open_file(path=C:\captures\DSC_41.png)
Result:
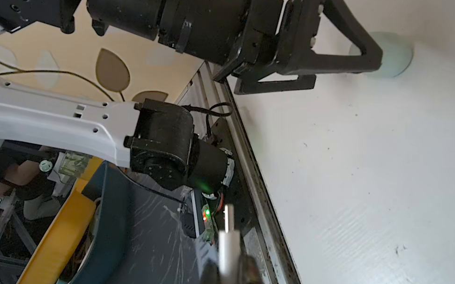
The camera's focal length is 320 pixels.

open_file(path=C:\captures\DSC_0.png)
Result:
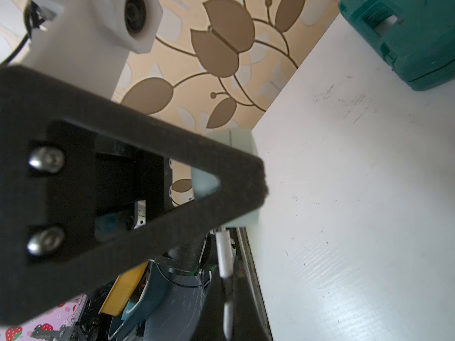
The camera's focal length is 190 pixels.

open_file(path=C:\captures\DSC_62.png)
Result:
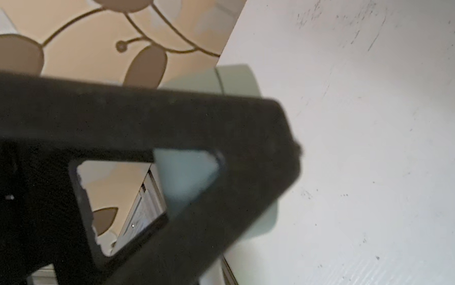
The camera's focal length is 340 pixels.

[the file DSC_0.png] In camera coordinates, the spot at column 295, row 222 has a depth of 300 millimetres.
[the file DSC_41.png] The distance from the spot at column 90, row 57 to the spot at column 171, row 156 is 386 millimetres.
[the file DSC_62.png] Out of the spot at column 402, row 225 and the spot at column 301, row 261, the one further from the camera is the spot at column 301, row 261.
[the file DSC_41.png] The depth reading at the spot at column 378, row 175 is 280 millimetres.
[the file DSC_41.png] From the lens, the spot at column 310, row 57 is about 197 millimetres away.
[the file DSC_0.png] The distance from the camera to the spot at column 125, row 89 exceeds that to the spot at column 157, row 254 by 410 millimetres.
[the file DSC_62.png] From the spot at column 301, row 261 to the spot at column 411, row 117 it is 149 millimetres.
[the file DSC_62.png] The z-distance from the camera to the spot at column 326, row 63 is 343 millimetres.
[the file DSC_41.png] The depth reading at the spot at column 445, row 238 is 228 millimetres.
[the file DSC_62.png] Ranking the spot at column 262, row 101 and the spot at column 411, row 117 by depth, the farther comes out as the spot at column 411, row 117.
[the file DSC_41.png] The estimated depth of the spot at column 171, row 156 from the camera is 369 millimetres.
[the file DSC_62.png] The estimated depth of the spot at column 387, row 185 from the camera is 269 millimetres.
